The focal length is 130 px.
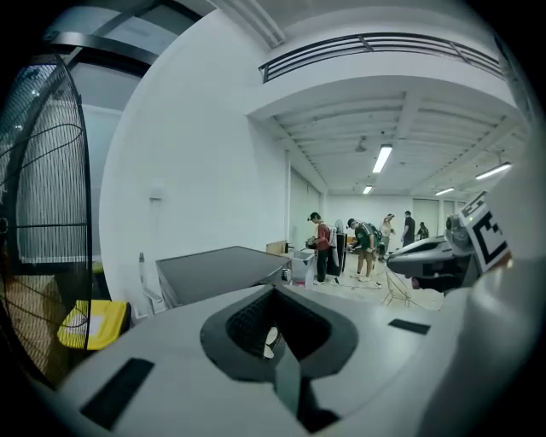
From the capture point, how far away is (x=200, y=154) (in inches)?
37.67

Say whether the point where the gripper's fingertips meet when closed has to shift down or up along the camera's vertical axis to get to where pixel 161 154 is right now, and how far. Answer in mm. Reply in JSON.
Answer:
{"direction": "up", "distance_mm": 527}

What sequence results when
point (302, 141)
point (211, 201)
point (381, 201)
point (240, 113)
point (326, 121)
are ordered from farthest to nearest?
point (381, 201) > point (302, 141) > point (326, 121) > point (240, 113) > point (211, 201)

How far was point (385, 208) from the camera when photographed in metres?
4.449

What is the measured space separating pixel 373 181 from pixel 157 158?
578.6cm

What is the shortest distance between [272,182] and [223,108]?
3.878 feet

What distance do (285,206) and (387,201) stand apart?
5.199m

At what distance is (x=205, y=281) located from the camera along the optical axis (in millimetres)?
418

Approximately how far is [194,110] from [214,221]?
1.031 meters

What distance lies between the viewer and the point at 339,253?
3154 mm

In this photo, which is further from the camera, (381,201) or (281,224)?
(381,201)

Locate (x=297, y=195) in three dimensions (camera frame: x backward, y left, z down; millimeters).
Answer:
(-3218, -653, -651)

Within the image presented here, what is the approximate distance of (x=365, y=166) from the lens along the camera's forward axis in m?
3.049

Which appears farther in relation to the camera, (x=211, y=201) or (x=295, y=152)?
(x=295, y=152)

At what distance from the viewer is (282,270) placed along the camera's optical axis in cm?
61.8

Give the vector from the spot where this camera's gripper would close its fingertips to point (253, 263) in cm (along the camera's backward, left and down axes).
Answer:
(-53.5, 10.0, 16.9)

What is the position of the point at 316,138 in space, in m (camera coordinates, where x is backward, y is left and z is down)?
(-2.236, -0.881, -1.627)

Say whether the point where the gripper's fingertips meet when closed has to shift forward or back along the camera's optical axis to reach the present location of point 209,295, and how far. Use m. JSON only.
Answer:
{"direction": "forward", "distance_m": 0.223}

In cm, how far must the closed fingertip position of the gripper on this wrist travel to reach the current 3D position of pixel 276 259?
62.4

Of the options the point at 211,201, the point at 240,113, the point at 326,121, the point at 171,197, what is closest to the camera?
the point at 171,197

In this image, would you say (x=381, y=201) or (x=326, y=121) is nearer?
(x=326, y=121)

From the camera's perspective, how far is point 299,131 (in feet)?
6.794

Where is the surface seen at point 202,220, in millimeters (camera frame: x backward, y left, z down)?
(-1018, 586, 1)

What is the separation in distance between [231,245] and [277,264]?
79.9cm

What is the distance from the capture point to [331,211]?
5.305 m

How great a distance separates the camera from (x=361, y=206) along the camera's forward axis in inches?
190.56

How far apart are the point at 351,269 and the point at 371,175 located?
10.191 ft
